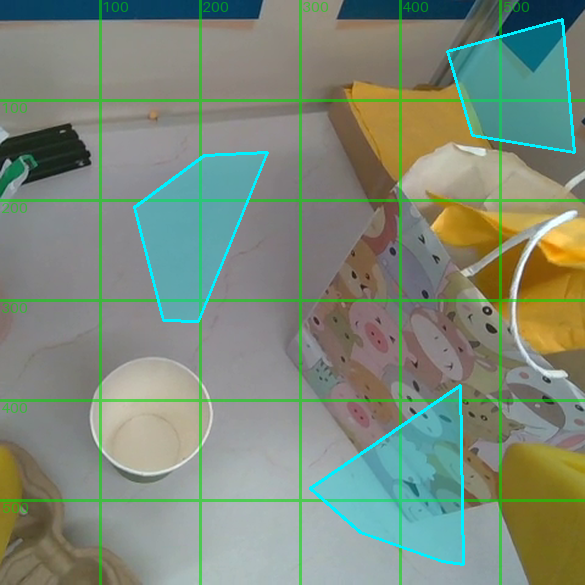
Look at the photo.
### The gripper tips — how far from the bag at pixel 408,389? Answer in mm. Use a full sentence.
The gap from the gripper tips to the bag at pixel 408,389 is around 301 mm.

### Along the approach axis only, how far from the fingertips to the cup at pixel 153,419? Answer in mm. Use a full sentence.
Depth-wise, along the approach, the cup at pixel 153,419 lies in front of the fingers by 284 mm.

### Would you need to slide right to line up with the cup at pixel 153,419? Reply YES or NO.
NO

